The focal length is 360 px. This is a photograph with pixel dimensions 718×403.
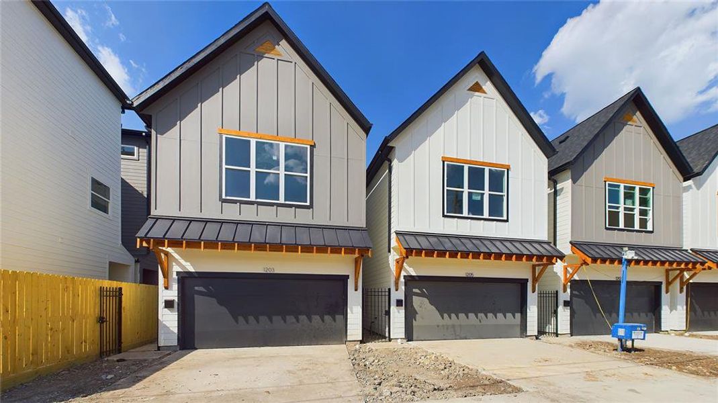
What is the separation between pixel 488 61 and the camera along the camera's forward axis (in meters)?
11.9

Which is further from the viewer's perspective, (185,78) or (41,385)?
(185,78)

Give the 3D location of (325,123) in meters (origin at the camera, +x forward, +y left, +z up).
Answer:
(10.70, 1.01, 2.36)

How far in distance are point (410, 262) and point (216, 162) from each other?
6.41m

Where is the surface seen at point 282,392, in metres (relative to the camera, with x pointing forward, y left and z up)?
(6.05, 1.30, -3.26)

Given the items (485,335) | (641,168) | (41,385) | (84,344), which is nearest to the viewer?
(41,385)

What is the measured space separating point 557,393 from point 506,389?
0.85 metres

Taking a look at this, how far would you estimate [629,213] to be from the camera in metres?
13.5

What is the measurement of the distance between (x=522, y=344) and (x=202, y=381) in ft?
29.2

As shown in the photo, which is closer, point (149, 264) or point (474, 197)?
point (474, 197)

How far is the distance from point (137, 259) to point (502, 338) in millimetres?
14394

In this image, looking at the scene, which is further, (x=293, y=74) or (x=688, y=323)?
(x=688, y=323)

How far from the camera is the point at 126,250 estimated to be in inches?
557

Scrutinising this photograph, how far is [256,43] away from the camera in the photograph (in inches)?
408

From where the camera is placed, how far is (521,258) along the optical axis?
36.5 ft

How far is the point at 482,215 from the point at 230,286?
807cm

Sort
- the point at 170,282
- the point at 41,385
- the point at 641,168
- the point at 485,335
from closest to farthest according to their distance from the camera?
the point at 41,385 < the point at 170,282 < the point at 485,335 < the point at 641,168

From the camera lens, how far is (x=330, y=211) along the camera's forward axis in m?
10.4

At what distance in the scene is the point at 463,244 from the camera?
10930mm

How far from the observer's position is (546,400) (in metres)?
5.77

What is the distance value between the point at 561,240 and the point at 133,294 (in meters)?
13.9

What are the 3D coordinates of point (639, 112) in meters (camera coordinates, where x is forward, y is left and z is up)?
(13.81, -10.92, 3.46)

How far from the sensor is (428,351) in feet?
30.7
